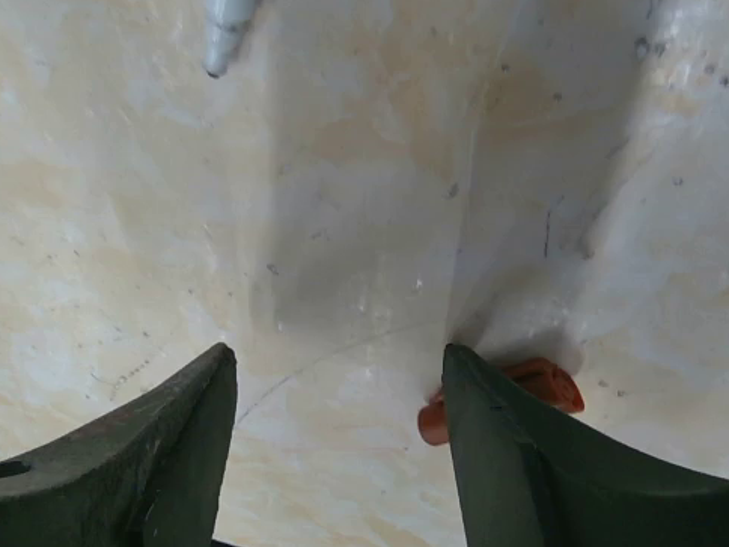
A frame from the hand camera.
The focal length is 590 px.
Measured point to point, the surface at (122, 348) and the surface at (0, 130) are 7 cm apart.
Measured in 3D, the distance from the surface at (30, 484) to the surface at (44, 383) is 16 cm.
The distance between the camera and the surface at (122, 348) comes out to 18 cm.
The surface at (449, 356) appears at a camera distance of 14 cm.
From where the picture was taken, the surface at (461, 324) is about 14 cm away.
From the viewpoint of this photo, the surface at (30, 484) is 6 cm away.
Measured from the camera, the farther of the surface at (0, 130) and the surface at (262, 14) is the surface at (0, 130).
